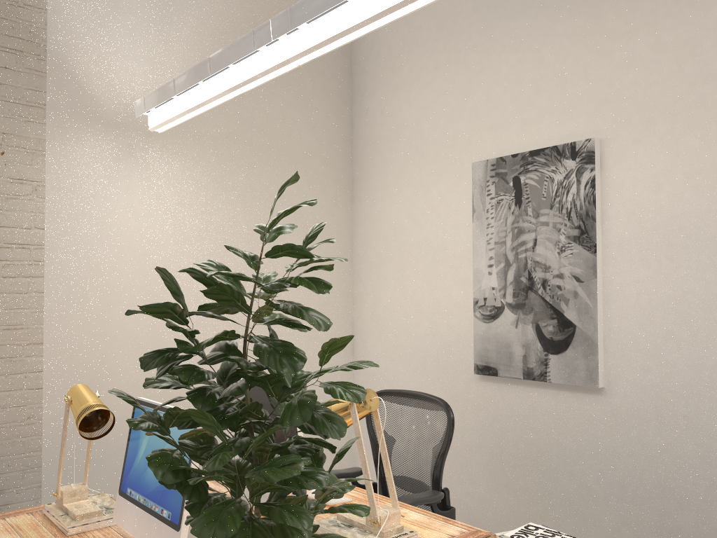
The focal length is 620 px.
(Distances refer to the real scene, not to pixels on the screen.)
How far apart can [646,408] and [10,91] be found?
3285mm

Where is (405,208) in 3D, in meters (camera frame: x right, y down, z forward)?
(0.30, -0.45, 3.95)

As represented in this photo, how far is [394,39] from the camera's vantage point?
159 inches

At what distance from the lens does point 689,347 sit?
105 inches

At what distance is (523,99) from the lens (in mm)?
3301

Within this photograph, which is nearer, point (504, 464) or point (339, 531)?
point (339, 531)

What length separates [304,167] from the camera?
13.3ft

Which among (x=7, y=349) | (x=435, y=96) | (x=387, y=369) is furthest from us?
(x=387, y=369)

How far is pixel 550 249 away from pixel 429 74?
4.61 feet

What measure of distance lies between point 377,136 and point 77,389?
101 inches

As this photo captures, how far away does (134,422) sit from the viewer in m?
1.07

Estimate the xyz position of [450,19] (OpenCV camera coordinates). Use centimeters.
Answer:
(55, -154, 369)

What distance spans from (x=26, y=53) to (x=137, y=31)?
601 millimetres

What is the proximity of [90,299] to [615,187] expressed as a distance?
2.63m

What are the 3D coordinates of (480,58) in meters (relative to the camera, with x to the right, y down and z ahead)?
(0.69, -1.25, 3.52)

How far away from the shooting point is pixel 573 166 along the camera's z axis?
3.02 m

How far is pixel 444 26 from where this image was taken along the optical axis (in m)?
3.72

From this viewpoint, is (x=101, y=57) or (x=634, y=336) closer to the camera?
(x=634, y=336)

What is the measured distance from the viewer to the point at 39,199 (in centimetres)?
300

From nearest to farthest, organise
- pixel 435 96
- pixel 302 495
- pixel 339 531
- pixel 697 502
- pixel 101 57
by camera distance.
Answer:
pixel 302 495 < pixel 339 531 < pixel 697 502 < pixel 101 57 < pixel 435 96

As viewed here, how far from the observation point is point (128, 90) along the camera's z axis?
3303 millimetres

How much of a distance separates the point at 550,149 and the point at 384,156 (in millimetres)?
1262

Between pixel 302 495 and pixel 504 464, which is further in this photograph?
pixel 504 464
